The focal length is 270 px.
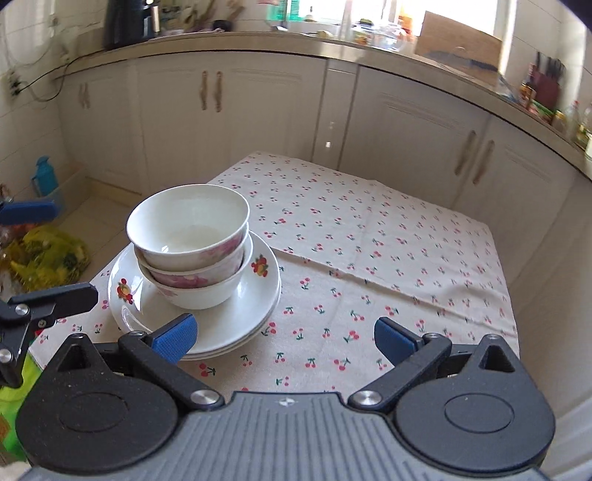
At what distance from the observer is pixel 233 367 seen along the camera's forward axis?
0.784 feet

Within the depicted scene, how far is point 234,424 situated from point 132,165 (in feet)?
4.50

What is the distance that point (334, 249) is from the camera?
377 mm

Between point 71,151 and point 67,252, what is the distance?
863 millimetres

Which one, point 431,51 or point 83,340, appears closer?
point 83,340

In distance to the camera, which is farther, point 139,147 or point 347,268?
point 139,147

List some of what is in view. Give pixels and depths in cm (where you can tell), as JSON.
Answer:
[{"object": "cherry-print tablecloth", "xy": [370, 241], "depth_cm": 40.0}, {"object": "teal bottle", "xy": [44, 178]}, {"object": "yellow bag", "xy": [48, 255]}]

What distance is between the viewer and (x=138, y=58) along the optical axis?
74.7 centimetres

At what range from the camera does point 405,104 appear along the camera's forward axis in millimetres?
602

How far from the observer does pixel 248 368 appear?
240 millimetres

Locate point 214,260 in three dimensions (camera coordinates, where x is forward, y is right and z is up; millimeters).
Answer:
(204, -55, -5)

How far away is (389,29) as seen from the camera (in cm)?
52.1

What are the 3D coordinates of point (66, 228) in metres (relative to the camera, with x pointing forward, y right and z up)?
(1.152, -1.212, 0.142)

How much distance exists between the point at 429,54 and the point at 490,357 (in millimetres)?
1142

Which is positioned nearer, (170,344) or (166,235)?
(170,344)

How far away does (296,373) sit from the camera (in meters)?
0.24

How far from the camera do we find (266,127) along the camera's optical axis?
0.80 metres

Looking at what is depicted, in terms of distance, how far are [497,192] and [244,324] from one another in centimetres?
79.4
